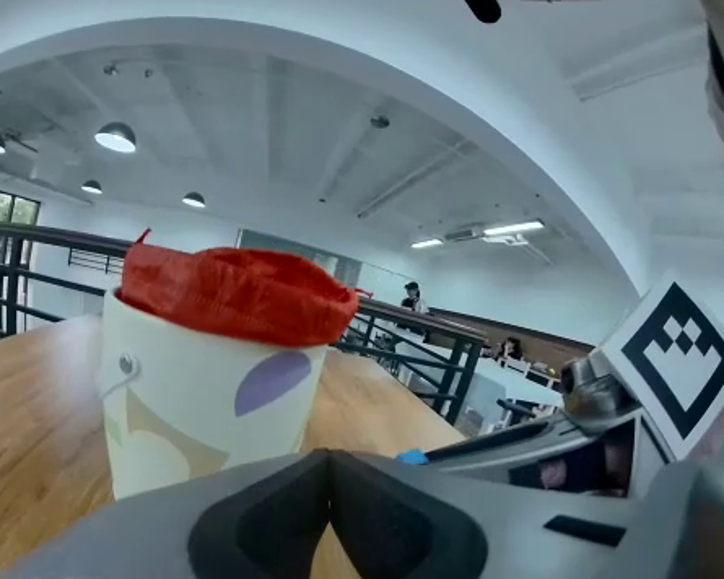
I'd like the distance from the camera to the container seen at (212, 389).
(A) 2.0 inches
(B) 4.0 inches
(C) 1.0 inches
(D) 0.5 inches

B

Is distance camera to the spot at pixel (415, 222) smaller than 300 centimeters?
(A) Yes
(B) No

B

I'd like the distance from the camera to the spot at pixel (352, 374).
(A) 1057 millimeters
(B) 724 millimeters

B

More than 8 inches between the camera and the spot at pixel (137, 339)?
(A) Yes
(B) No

B

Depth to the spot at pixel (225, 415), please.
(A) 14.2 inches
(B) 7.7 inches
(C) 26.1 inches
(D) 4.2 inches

D

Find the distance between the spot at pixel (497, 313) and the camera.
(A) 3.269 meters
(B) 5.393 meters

B

